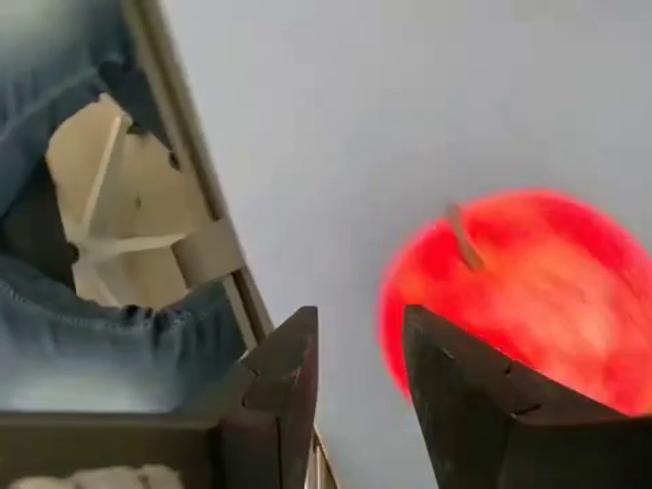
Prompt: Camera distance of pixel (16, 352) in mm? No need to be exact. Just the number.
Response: 513

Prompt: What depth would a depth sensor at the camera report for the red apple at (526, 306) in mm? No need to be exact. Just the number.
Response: 125

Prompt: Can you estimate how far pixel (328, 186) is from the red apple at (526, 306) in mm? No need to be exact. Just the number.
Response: 97

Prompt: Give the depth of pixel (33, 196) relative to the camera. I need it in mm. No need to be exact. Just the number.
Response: 686

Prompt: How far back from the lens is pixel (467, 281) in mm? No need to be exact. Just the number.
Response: 131

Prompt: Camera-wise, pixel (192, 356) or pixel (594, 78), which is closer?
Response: pixel (594, 78)

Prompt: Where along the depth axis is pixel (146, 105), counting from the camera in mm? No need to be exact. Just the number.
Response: 677

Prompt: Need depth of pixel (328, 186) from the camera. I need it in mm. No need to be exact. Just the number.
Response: 192

